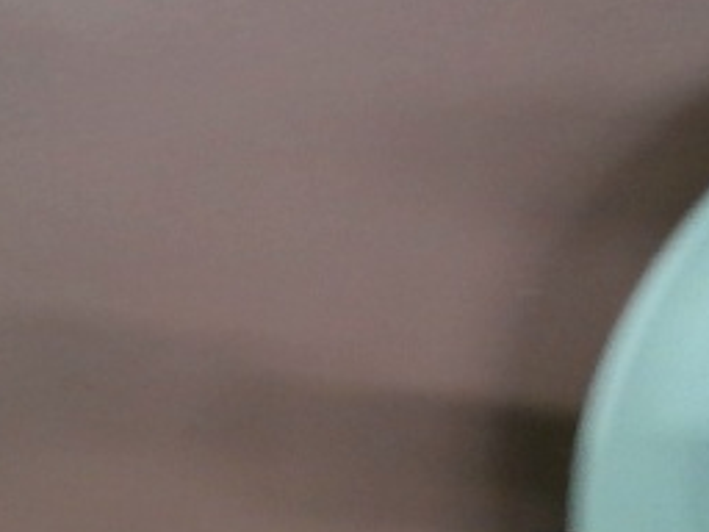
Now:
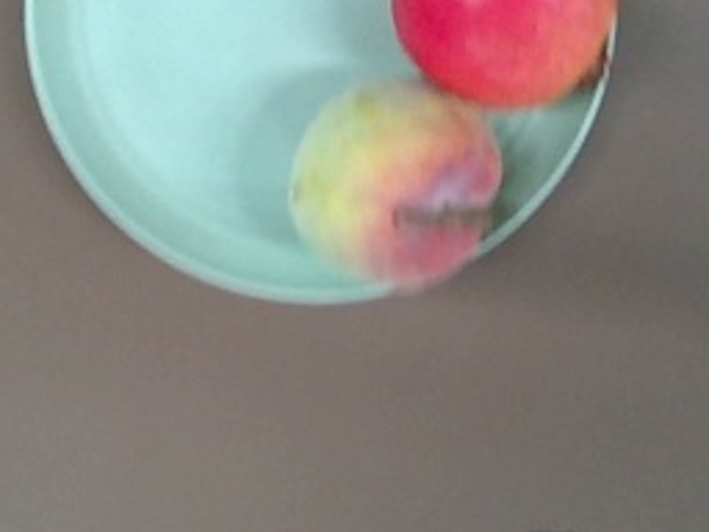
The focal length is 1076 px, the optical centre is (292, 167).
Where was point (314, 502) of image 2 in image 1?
out of view
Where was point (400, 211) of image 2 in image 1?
out of view
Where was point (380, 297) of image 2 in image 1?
out of view
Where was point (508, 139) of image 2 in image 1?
out of view
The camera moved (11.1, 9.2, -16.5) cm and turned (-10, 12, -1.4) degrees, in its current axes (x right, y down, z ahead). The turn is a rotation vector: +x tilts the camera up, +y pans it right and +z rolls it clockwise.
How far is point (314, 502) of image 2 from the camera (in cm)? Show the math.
Match in image 1: out of view, so can't triangulate
Estimated depth ~ 51.2 cm
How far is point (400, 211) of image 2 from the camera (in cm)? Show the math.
Match in image 1: out of view, so can't triangulate
Estimated depth ~ 39.7 cm
